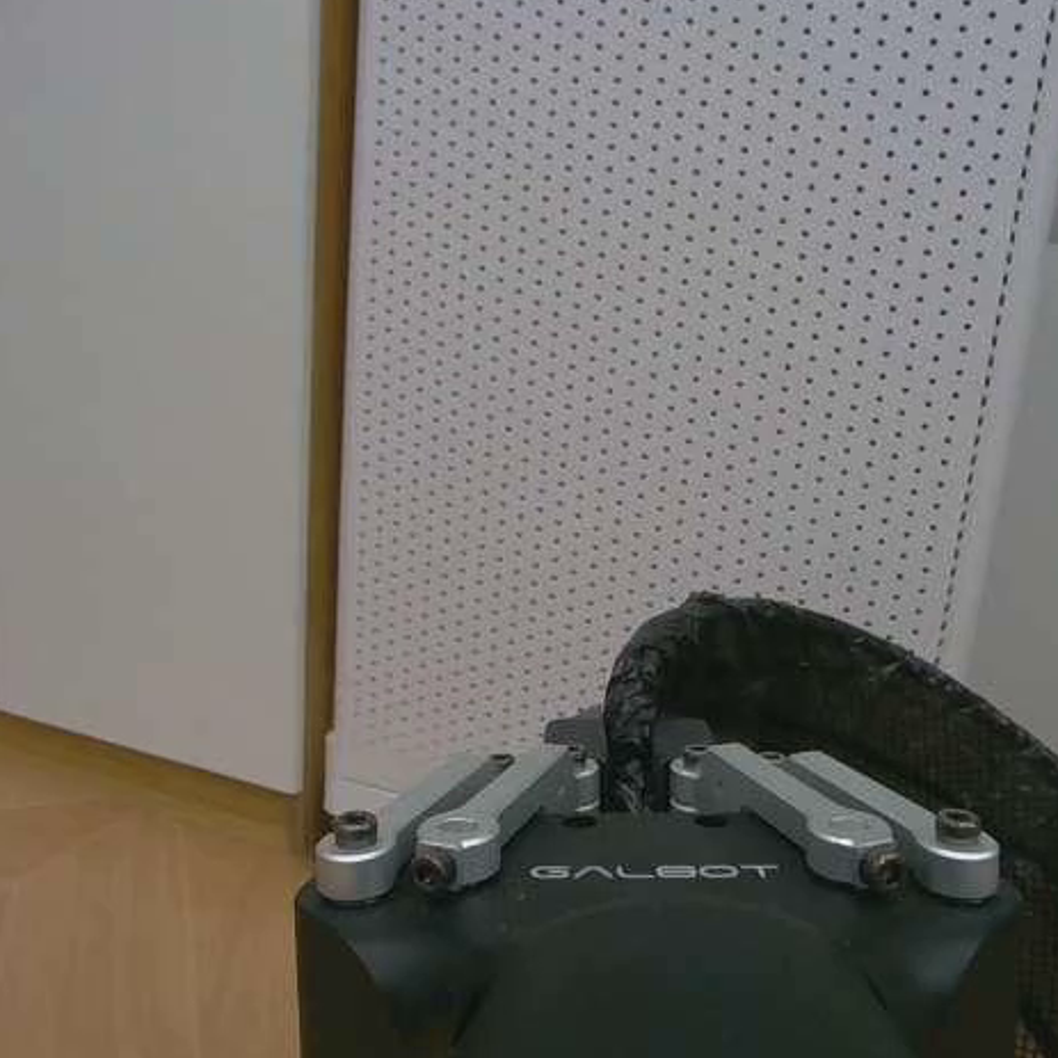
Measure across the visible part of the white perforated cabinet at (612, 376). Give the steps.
Physical size ≈ 53.7 cm
Endpoints: (347, 370), (1010, 385)
Apparent size = sqrt((1010 - 347)^2 + (385 - 370)^2) = 663 px
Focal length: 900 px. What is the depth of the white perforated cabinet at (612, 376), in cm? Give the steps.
Depth = focal length * physical size / apparent size = 900 * 53.7 / 663 = 72.9 cm
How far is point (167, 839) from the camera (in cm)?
92.2
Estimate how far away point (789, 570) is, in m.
0.70
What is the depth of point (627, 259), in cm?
70.0
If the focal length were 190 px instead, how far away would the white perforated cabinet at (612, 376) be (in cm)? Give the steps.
Depth = focal length * physical size / apparent size = 190 * 53.7 / 663 = 15.4 cm
